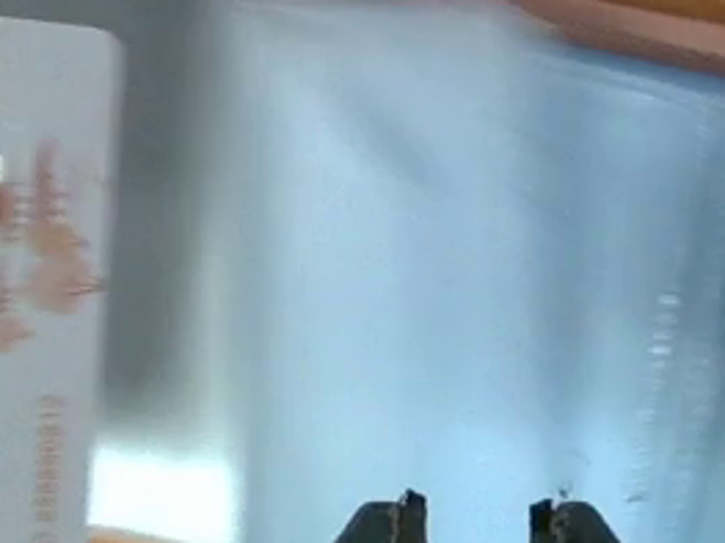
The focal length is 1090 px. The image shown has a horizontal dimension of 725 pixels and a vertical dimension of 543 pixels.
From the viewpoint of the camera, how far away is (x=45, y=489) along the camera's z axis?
15.0cm

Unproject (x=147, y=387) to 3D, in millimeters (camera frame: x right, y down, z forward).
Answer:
(-33, 18, 177)

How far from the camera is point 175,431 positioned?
17.7cm

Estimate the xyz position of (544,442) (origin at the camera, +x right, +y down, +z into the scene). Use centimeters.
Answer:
(2.2, 2.1, 13.4)

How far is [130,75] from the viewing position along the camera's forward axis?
166 millimetres

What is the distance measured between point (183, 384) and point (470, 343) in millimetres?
56

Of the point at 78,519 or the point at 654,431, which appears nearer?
the point at 654,431

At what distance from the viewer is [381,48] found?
13.6 cm

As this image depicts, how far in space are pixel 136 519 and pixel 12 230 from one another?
0.224 feet

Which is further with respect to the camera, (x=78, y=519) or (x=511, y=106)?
(x=78, y=519)

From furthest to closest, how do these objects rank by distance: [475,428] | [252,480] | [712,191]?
[252,480], [475,428], [712,191]

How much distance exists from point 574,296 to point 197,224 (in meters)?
0.062

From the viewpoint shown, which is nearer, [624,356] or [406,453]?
[624,356]

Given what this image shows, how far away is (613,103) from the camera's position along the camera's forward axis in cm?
11.9

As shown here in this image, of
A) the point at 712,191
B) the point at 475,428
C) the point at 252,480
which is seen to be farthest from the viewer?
the point at 252,480

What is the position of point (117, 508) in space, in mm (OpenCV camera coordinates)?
(-40, 39, 188)

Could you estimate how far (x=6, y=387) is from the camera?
144 millimetres

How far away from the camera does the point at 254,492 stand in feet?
0.548

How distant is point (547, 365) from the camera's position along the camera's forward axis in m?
0.131

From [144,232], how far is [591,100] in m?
0.078

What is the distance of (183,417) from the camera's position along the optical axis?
0.574ft

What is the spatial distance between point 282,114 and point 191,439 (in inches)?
2.25

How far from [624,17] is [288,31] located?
4.6cm
